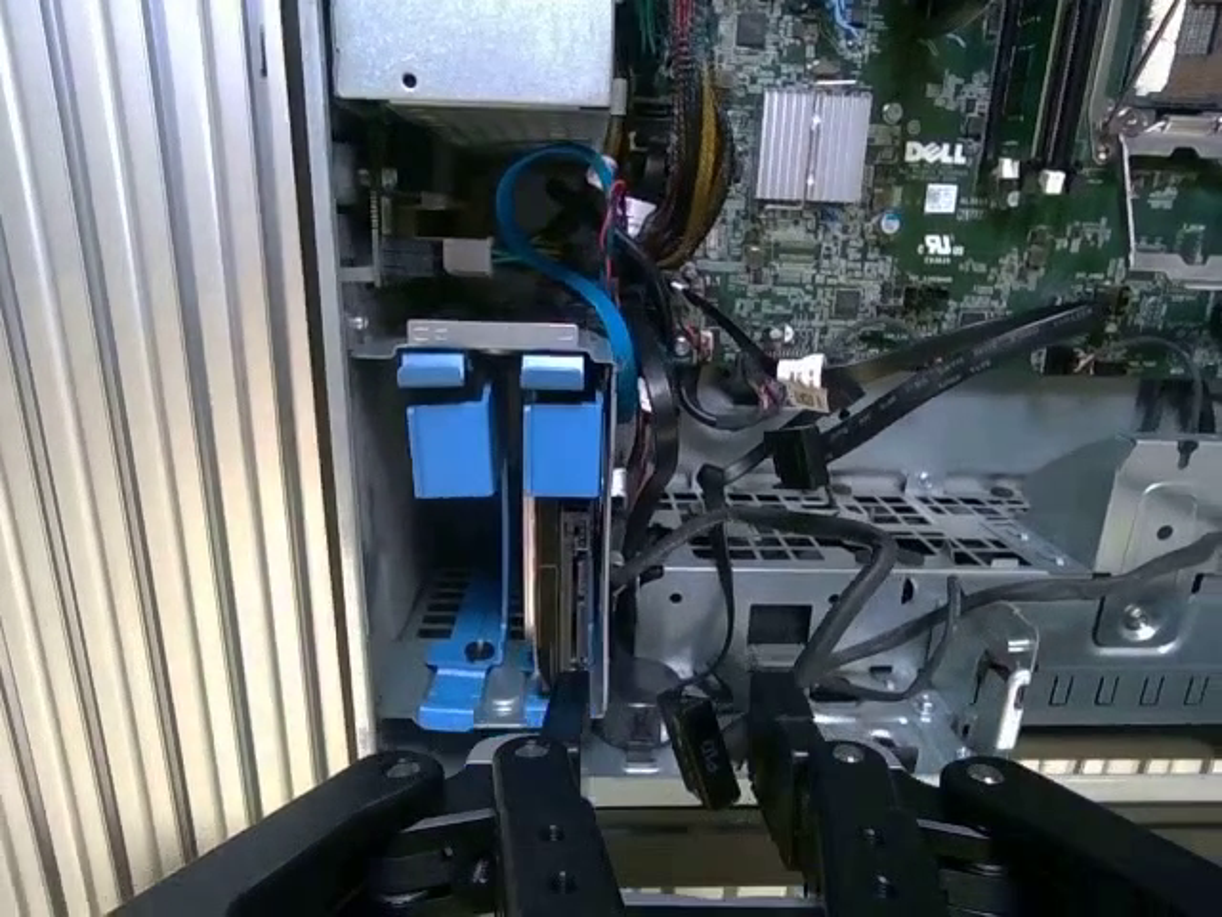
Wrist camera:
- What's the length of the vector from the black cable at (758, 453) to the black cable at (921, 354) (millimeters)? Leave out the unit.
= 85
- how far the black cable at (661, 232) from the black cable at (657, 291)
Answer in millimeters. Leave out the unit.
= 24
